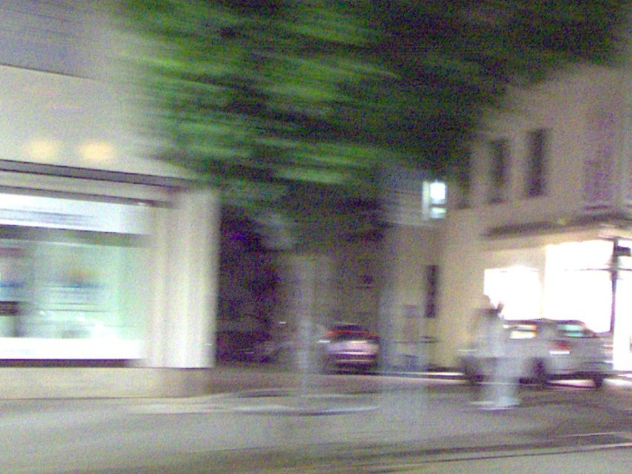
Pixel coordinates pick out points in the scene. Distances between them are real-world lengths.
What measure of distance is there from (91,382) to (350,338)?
14097 mm

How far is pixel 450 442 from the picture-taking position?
810cm

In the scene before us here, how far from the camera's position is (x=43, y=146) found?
11.1 m

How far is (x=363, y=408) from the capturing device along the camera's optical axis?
10.4m

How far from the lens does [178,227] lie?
1174 cm

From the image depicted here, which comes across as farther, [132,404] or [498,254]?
[498,254]

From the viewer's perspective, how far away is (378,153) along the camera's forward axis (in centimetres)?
651

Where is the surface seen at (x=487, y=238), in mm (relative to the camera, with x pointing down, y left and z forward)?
(49, -5086, 23068)

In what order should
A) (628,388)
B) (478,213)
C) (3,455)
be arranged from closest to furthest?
(3,455) < (628,388) < (478,213)

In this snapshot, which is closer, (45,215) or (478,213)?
(45,215)

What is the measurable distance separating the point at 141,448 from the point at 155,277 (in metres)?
4.61

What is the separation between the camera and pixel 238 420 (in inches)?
360

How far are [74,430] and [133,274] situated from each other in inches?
145

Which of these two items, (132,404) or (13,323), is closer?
(132,404)

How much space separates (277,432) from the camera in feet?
27.5

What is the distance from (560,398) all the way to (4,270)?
864 cm

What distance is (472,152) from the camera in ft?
22.8

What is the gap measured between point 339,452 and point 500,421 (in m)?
3.15

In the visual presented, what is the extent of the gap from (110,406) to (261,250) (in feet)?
147

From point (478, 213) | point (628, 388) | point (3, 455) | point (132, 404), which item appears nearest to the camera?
point (3, 455)

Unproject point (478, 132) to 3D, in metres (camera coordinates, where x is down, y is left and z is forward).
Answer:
(-0.90, -1.47, 7.11)

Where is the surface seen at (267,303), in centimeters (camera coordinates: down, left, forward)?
(376, 281, 4572)

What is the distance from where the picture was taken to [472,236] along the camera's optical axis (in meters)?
24.3
